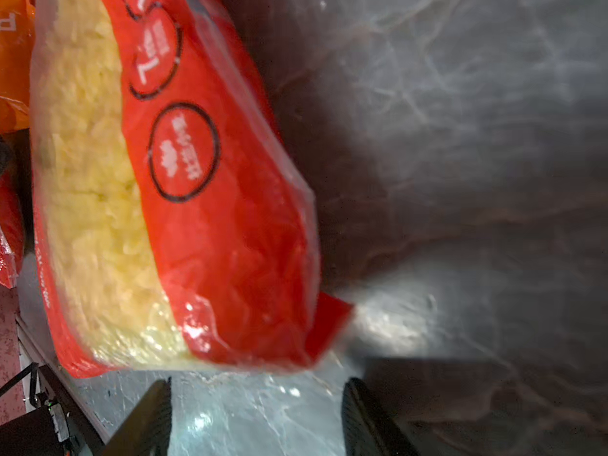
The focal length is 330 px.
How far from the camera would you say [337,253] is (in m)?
0.10

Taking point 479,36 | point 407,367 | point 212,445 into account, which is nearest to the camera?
point 479,36

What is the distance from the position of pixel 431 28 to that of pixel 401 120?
0.02m

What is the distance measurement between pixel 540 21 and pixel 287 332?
0.07 m

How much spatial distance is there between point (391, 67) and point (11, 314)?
0.70m

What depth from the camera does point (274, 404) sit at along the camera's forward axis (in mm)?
125

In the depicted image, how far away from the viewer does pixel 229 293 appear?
73 millimetres

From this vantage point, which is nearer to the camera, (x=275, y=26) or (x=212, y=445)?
(x=275, y=26)

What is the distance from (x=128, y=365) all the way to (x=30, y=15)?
10.30 inches

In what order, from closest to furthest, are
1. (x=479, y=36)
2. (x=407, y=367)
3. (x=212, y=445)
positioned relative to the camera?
(x=479, y=36) < (x=407, y=367) < (x=212, y=445)

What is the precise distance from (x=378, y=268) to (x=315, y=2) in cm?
7.2

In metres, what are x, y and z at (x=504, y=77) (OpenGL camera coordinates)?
(0.039, 0.028, -0.071)

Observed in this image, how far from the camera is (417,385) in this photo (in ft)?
0.30

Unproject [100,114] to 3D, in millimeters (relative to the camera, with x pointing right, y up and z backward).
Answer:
(-66, 35, -96)

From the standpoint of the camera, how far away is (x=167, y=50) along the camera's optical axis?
0.07 metres

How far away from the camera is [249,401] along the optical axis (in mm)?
134

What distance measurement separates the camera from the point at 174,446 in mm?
182

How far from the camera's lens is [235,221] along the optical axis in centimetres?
7.3

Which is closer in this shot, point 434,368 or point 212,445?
point 434,368

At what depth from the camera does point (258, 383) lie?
0.13m

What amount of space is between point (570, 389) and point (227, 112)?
8.6cm

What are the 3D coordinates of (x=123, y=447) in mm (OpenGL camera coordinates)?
(-39, -45, -68)
